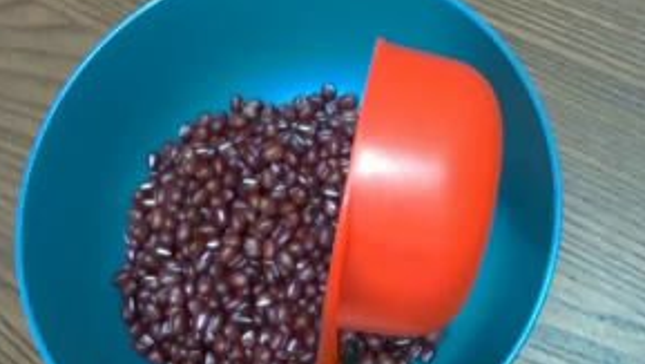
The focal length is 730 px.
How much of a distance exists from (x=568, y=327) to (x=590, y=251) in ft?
0.11

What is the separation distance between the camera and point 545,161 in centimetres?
20.9

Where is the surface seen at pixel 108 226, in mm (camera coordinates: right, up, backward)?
(-78, -17, -267)

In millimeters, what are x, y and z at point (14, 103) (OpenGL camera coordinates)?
(-154, 39, -370)

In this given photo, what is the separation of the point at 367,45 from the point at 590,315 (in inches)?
5.54

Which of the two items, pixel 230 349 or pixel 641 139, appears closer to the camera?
pixel 230 349

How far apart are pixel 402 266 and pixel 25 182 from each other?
14.2 cm

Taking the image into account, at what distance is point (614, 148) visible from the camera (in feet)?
1.02

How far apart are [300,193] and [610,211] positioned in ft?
0.44

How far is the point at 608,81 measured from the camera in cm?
32.1

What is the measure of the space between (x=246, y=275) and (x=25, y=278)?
0.238 feet

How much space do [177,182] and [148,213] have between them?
0.051 feet

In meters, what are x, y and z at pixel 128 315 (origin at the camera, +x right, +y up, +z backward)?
(-0.068, -0.048, -0.257)

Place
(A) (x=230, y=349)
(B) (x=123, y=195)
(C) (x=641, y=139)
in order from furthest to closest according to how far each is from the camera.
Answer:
1. (C) (x=641, y=139)
2. (B) (x=123, y=195)
3. (A) (x=230, y=349)

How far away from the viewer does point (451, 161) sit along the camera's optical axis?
0.489ft

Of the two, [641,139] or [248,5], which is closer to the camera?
[248,5]

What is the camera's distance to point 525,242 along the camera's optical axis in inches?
8.80

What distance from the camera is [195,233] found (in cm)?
26.2

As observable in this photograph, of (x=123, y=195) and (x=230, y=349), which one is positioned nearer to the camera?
(x=230, y=349)

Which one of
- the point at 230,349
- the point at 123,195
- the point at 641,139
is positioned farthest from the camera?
the point at 641,139

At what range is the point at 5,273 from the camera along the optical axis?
339mm

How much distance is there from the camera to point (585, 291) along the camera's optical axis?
292mm

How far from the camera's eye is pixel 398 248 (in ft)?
0.48
